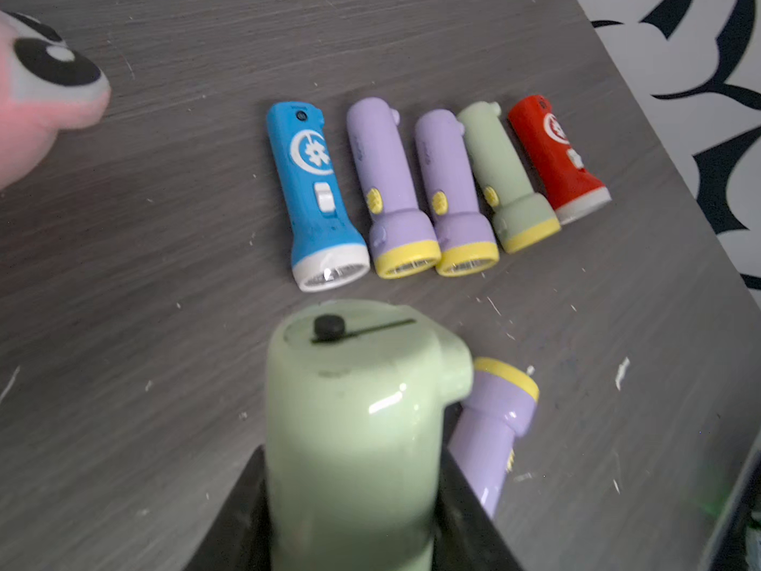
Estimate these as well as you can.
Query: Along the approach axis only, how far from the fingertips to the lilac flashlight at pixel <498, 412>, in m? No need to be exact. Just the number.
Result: 0.10
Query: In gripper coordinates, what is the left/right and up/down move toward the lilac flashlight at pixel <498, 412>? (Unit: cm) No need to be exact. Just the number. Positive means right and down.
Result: 10, 9
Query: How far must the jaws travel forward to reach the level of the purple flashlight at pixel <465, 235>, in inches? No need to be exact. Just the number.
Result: 7
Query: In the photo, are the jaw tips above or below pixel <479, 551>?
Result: above
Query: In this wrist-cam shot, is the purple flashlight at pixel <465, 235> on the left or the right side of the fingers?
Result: right
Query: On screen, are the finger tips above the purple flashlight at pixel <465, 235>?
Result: no
